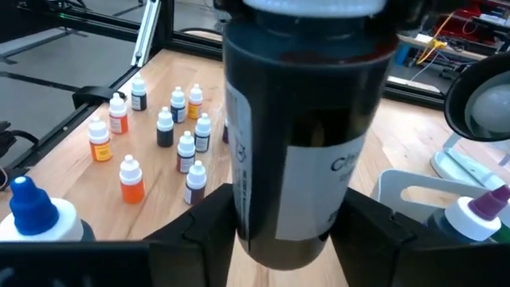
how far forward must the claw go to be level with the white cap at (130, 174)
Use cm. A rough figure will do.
about 10 cm
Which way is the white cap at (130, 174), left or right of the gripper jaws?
left
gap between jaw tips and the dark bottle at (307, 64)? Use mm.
about 70 mm
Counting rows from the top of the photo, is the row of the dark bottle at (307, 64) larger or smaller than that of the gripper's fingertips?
smaller
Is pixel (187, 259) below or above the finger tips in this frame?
below
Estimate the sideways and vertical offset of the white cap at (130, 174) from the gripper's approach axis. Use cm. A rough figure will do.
12 cm left and 4 cm down
